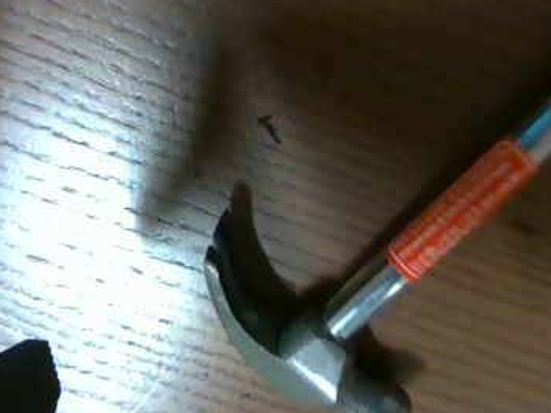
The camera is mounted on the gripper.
- I want to know how far the surface at x=435, y=388 is from the camera.
- 13.6 centimetres
- From the camera, how far is the surface at x=55, y=199?
- 11.9 centimetres
- Of the surface at x=518, y=69 and the surface at x=152, y=337, which sits deeper in the scene?
- the surface at x=152, y=337
- how far apart the surface at x=354, y=36 and the surface at x=93, y=89
- 5.6 centimetres
- Give me the range from the camera to the surface at x=354, y=36.
- 10.2 centimetres
